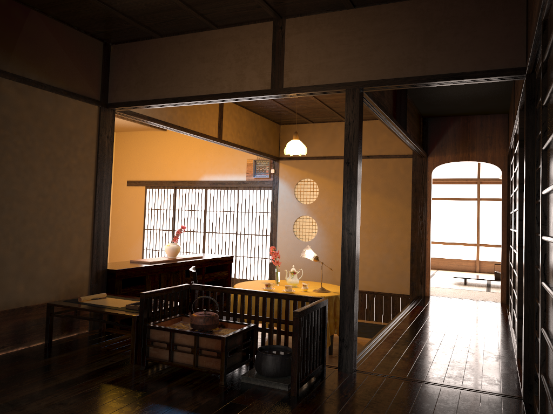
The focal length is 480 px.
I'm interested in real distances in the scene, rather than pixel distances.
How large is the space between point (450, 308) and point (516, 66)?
374 centimetres

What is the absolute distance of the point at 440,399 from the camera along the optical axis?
288 centimetres

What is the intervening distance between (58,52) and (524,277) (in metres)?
3.81

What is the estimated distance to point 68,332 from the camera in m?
4.01

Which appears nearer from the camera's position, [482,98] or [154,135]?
[482,98]

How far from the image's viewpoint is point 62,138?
3.95 m

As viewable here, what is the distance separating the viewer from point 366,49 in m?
3.42

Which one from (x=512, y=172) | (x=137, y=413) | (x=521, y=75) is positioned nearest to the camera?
(x=137, y=413)

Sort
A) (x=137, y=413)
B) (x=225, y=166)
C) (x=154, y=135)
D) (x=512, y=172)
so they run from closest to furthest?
(x=137, y=413)
(x=512, y=172)
(x=225, y=166)
(x=154, y=135)

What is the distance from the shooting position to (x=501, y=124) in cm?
658

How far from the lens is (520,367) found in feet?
11.7

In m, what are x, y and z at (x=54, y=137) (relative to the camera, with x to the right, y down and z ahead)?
(-1.80, -0.45, 3.88)

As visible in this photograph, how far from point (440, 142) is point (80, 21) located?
5.00 meters

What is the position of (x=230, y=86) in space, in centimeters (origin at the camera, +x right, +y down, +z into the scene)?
(-37, -86, 386)

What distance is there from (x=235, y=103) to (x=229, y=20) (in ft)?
9.10

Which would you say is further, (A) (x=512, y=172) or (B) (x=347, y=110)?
(A) (x=512, y=172)

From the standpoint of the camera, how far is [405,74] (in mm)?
3294

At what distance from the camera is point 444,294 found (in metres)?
7.14

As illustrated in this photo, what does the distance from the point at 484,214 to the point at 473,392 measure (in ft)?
40.6

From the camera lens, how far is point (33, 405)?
2.58m

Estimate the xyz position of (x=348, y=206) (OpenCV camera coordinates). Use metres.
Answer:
(0.51, 0.09, 3.40)

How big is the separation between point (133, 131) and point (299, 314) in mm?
7257

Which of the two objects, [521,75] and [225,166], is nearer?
[521,75]
